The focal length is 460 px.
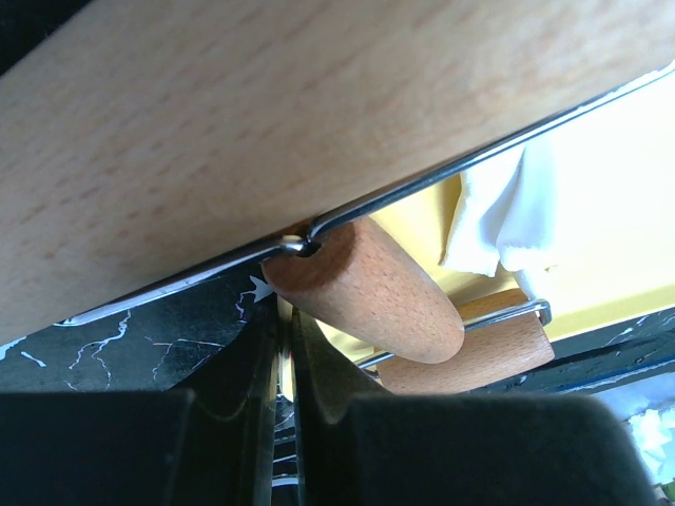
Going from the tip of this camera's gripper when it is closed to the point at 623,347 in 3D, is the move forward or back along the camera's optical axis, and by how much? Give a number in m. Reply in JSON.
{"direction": "forward", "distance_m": 0.234}

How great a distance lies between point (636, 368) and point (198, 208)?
20.76 inches

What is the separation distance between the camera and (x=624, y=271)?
214mm

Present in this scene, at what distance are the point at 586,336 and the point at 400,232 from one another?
0.24 metres

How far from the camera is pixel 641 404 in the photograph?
859mm

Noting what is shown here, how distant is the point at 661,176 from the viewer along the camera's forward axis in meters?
0.16

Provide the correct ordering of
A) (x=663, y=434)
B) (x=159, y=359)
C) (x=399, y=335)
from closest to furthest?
(x=399, y=335) < (x=159, y=359) < (x=663, y=434)

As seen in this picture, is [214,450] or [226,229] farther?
[226,229]

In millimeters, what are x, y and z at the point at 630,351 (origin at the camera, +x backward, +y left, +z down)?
(-401, -242, 82)

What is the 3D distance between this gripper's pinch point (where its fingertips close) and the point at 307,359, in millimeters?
56

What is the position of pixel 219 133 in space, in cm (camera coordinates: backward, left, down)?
(-5.6, 1.5, -1.5)

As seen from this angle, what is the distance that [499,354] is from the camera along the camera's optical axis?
6.44 inches

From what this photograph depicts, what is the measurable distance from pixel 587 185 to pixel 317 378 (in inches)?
4.22

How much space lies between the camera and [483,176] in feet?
0.38

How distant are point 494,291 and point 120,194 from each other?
147 mm

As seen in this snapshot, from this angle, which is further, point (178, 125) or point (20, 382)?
point (20, 382)

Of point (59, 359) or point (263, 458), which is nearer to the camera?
point (263, 458)

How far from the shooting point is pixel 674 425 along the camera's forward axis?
2.755 feet

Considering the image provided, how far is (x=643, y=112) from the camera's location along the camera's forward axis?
4.95 inches

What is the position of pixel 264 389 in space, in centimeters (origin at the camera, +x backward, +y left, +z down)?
(-8.5, 1.4, 2.6)

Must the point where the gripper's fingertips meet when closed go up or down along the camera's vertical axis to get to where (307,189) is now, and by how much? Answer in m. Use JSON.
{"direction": "up", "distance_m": 0.028}

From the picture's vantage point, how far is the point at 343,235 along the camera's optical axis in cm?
9.2

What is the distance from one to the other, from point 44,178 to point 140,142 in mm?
15

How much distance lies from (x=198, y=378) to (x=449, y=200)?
82mm

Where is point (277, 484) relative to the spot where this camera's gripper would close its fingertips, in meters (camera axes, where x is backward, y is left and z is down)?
(-0.148, 0.021, 0.134)

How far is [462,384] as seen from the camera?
0.17 meters

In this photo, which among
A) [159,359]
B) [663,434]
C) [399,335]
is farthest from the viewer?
[663,434]
